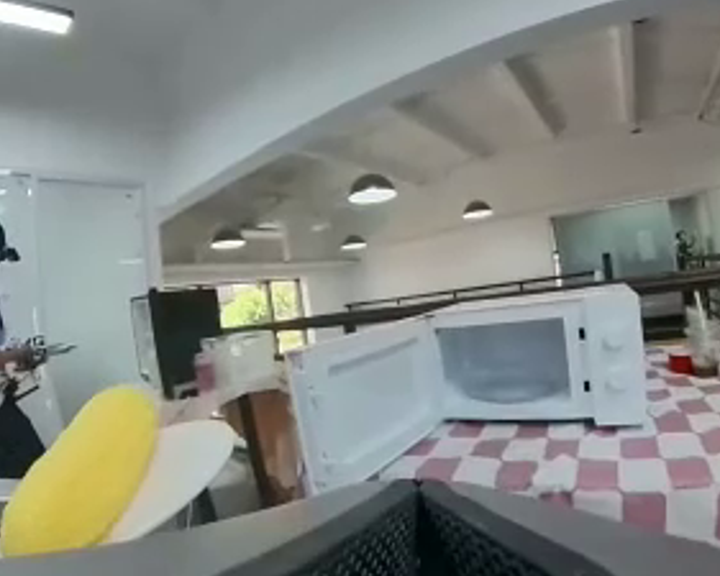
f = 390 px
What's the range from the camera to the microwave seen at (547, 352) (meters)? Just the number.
0.71

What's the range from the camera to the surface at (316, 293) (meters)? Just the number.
5.91

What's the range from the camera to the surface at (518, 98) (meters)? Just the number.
4.36

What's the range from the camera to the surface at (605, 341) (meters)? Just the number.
0.59

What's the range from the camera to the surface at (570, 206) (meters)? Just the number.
5.09

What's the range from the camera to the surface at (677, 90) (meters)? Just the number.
3.78

